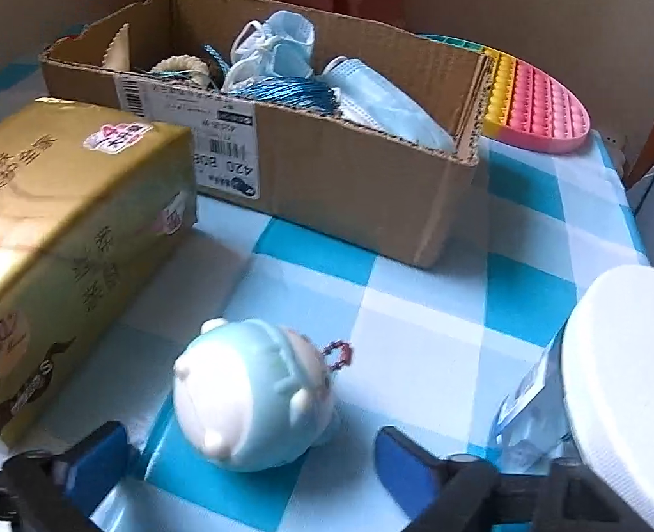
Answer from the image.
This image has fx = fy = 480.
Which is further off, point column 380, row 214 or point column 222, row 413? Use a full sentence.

Between point column 222, row 413 and point column 380, row 214, the one that lies farther from the camera is point column 380, row 214.

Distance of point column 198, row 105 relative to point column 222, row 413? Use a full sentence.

Taking depth into account, point column 222, row 413 and point column 198, row 105 are 14.0 centimetres apart.

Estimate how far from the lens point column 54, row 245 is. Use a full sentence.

Looking through the camera, point column 54, row 245 is about 13.2 centimetres away.

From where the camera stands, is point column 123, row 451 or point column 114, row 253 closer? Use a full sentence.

Of the two, point column 123, row 451 and point column 114, row 253, the one nearest the camera is point column 123, row 451.

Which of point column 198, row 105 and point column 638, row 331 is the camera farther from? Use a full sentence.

When point column 198, row 105 and point column 638, row 331 are compared by camera distance, the farther is point column 198, row 105.

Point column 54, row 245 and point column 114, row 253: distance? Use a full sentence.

As the crow flies, point column 54, row 245 to point column 114, row 253 is 3.1 centimetres.

